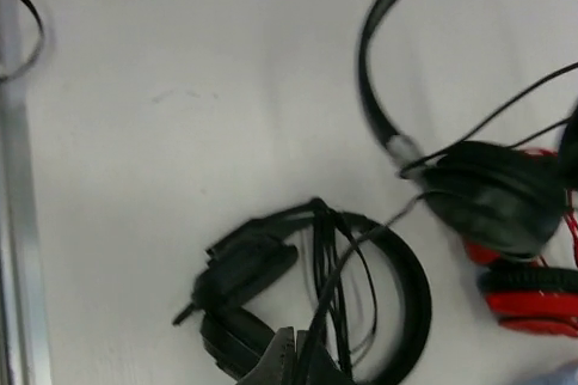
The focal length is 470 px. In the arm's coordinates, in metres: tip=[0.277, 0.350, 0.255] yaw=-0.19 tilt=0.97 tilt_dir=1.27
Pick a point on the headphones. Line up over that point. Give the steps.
Headphones: at (503, 201)
Going straight down, the gripper lands at: (249, 322)
Gap right in the image ≈ 0.118 m
Gap up in the image ≈ 0.059 m
Image right, in the arm's axes = (cos(yaw), sin(yaw)) = (cos(-0.19), sin(-0.19)) = (0.982, -0.189)
Image up, in the arm's axes = (-sin(yaw), cos(yaw)) = (0.189, 0.982)
Move = gap right × image right + gap up × image up = 0.118 × (0.982, -0.189) + 0.059 × (0.189, 0.982) = (0.127, 0.036) m
Goal = tip + move = (0.277, 0.350) + (0.127, 0.036) = (0.404, 0.386) m
Distance to move = √(0.127² + 0.036²) = 0.132 m
Lined up to begin with (within 0.02 m)? 0.132 ≥ 0.02, so no
